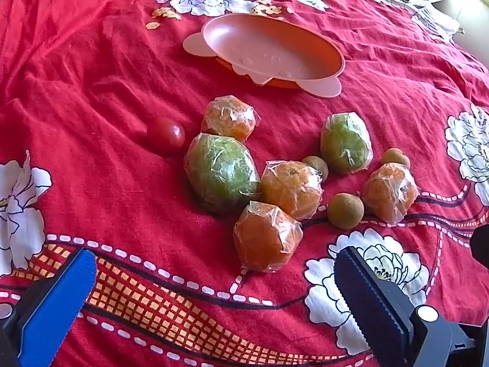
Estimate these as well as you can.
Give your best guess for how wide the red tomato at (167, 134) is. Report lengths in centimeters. ~3.0 centimeters
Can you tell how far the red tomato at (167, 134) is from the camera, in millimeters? ~206 millimeters
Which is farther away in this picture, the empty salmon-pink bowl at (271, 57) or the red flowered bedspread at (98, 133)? the empty salmon-pink bowl
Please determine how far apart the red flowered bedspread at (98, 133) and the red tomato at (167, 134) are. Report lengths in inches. ~2.1 inches
